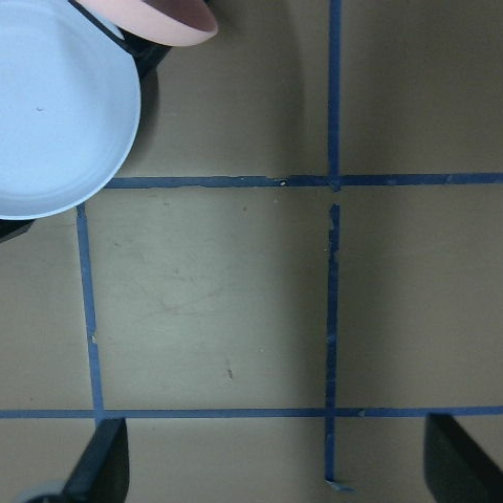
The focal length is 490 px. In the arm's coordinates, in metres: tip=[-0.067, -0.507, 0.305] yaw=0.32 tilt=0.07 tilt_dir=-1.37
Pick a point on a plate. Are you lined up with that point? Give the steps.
Plate: at (18, 99)
Going straight down, the gripper lands at: (251, 254)
Gap right in the picture ≈ -0.195 m
Gap up in the picture ≈ 0.145 m
Picture right, in the arm's axes = (cos(yaw), sin(yaw)) = (cos(0.32), sin(0.32)) = (0.949, 0.315)
Picture up, in the arm's axes = (-sin(yaw), cos(yaw)) = (-0.315, 0.949)
Move = gap right × picture right + gap up × picture up = -0.195 × (0.949, 0.315) + 0.145 × (-0.315, 0.949) = (-0.231, 0.076) m
Goal = tip + move = (-0.067, -0.507) + (-0.231, 0.076) = (-0.298, -0.431) m
Distance to move = √((-0.231)² + 0.076²) = 0.243 m
Lined up (within 0.02 m)? 0.243 ≥ 0.02, so no
